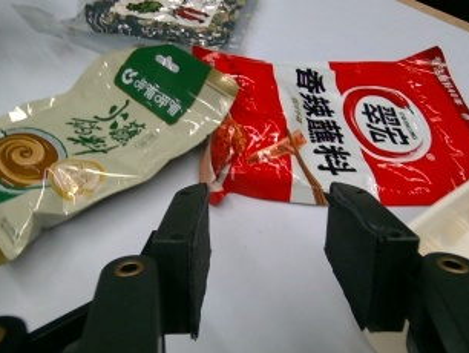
Input: Estimate the real-world distance between the green label at x=163, y=74 and the packet at x=83, y=141. [millimetres]
Output: 73 mm
Input: For a two-finger grasp, how wide is the green label at x=163, y=74? [millimetres]
Output: 48 mm
Input: how far away is the green label at x=163, y=74 from the camera in this shot
[millimetres]
Output: 237 mm
Input: How much distance separates the camera from the packet at x=83, y=141? [millimetres]
Output: 215 mm
